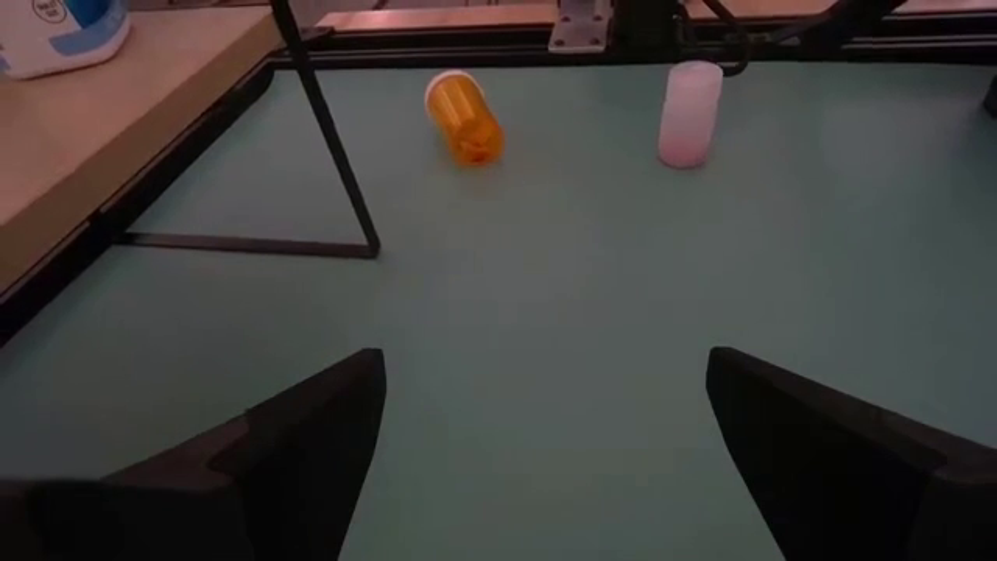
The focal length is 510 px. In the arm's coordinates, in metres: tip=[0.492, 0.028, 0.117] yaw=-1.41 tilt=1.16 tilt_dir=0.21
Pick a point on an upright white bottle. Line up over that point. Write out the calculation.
Upright white bottle: at (690, 114)
Going straight down, the gripper lands at: (561, 557)
Error right in the picture ≈ 0.101 m
Error up in the picture ≈ 0.234 m
Picture right, in the arm's axes = (cos(yaw), sin(yaw)) = (cos(-1.41), sin(-1.41)) = (0.160, -0.987)
Picture up, in the arm's axes = (-sin(yaw), cos(yaw)) = (0.987, 0.160)
Move = error right * picture right + error up * picture up = 0.101 * (0.160, -0.987) + 0.234 * (0.987, 0.160) = (0.247, -0.062) m
Target = tip + move = (0.492, 0.028) + (0.247, -0.062) = (0.739, -0.034) m
Distance to move = sqrt(0.247^2 + (-0.062)^2) = 0.255 m
Lined up to begin with (within 0.02 m)? 0.255 >= 0.02, so no
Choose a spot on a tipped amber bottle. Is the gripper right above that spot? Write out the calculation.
Tipped amber bottle: at (465, 119)
Going straight down, the gripper lands at: (561, 557)
Error right in the picture ≈ -0.045 m
Error up in the picture ≈ 0.267 m
Picture right, in the arm's axes = (cos(yaw), sin(yaw)) = (cos(-1.41), sin(-1.41)) = (0.160, -0.987)
Picture up, in the arm's axes = (-sin(yaw), cos(yaw)) = (0.987, 0.160)
Move = error right * picture right + error up * picture up = -0.045 * (0.160, -0.987) + 0.267 * (0.987, 0.160) = (0.256, 0.087) m
Target = tip + move = (0.492, 0.028) + (0.256, 0.087) = (0.748, 0.115) m
Distance to move = sqrt(0.256^2 + 0.087^2) = 0.270 m
Lined up (within 0.02 m)? 0.270 >= 0.02, so no
